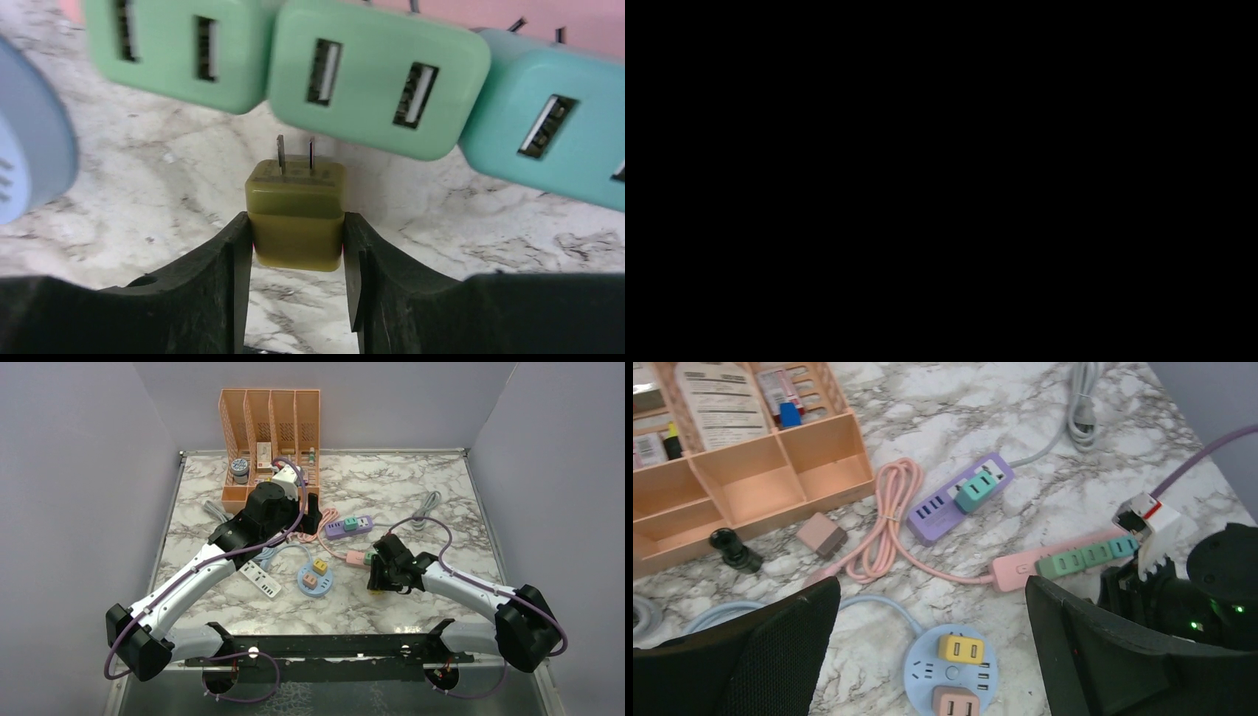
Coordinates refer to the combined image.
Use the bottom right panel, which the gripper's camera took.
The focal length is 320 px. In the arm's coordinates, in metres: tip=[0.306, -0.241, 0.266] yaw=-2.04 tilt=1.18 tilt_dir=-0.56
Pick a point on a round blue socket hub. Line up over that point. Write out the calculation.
Round blue socket hub: pixel (950, 675)
Where the gripper would land: (897, 617)
Error right in the picture ≈ 0.060 m
Error up in the picture ≈ -0.065 m
Picture right, in the arm's axes = (cos(yaw), sin(yaw)) = (cos(-2.04), sin(-2.04)) = (-0.452, -0.892)
Picture up, in the arm's axes = (-sin(yaw), cos(yaw)) = (0.892, -0.452)
Move = error right × picture right + error up × picture up = 0.060 × (-0.452, -0.892) + (-0.065) × (0.892, -0.452) = (-0.085, -0.024) m
Target = tip + move = (0.306, -0.241) + (-0.085, -0.024) = (0.221, -0.265) m
Distance to move = √((-0.085)² + (-0.024)²) = 0.088 m
Lined up before the move (within 0.02 m)? 0.088 ≥ 0.02, so no
